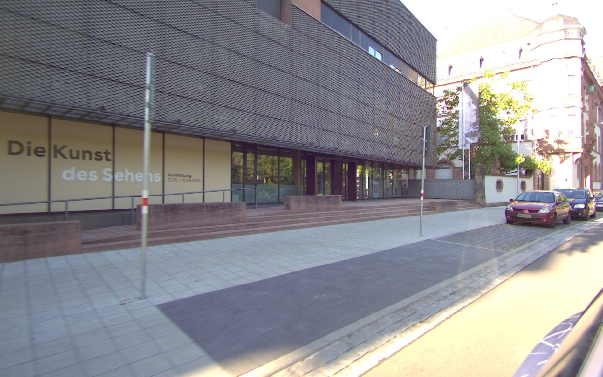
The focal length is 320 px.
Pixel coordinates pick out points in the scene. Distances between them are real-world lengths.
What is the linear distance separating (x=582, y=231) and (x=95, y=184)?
16.0 metres

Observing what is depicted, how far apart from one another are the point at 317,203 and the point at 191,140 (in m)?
5.46

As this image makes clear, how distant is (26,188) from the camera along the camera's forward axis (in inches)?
326

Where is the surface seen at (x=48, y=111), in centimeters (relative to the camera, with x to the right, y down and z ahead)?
(-629, -185, 774)

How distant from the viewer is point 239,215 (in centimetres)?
996

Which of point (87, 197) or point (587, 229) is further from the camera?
point (587, 229)

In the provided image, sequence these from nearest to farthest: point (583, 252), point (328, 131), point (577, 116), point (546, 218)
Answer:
1. point (583, 252)
2. point (546, 218)
3. point (328, 131)
4. point (577, 116)

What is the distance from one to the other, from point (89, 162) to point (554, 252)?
12.6 m

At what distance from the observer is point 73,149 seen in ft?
29.7

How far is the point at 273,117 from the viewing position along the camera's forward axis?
14026mm

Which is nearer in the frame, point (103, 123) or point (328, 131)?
point (103, 123)

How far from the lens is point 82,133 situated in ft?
30.2

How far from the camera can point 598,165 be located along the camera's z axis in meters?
44.5

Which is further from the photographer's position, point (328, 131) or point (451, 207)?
point (451, 207)

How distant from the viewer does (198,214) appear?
29.7 feet

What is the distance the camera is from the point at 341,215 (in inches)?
503

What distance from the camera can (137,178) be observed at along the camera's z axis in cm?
1039

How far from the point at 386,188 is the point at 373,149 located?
27.5 feet

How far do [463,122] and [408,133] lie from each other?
15.8 feet

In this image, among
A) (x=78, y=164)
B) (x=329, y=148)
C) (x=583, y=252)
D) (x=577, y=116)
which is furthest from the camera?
(x=577, y=116)

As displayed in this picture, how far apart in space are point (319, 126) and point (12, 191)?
487 inches

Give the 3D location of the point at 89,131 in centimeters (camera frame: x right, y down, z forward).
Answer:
(-643, -167, 946)

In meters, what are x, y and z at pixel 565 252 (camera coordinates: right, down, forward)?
(6.04, 1.41, 7.33)
